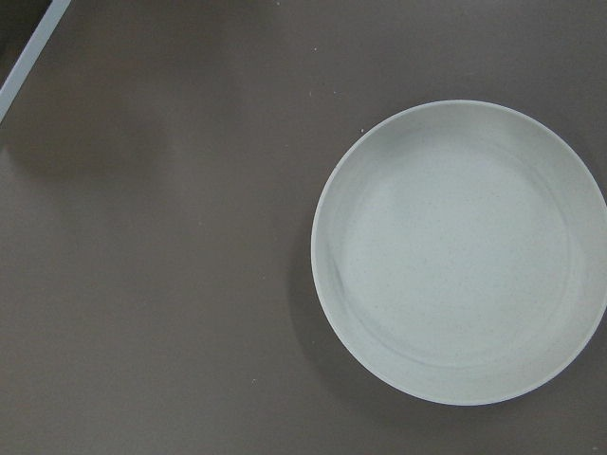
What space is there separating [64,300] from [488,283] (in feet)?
0.994

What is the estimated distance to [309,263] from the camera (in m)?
0.318

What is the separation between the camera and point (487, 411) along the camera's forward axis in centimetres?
30.7

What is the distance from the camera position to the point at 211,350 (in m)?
0.313

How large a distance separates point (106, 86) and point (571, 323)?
1.227ft

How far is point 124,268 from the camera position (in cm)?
31.9

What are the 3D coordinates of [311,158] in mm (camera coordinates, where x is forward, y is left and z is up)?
(324, -6, 52)

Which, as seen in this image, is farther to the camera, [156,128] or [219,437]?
[156,128]

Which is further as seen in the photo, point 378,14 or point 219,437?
point 378,14

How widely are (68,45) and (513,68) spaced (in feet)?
1.096

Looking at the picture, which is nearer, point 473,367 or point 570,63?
point 473,367

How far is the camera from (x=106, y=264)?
0.319 meters

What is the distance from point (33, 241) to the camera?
1.054 ft

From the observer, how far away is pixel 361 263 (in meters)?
0.314

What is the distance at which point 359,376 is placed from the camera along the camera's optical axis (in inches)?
12.21

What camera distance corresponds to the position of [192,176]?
1.064 ft

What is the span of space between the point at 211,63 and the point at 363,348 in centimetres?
23.5

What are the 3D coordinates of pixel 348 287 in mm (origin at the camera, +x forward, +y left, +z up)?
(312, -31, -41)

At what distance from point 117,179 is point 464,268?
25.9cm

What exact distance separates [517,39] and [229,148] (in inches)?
9.04

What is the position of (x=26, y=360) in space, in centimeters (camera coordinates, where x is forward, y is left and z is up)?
(31.4, 19.9, -9.3)
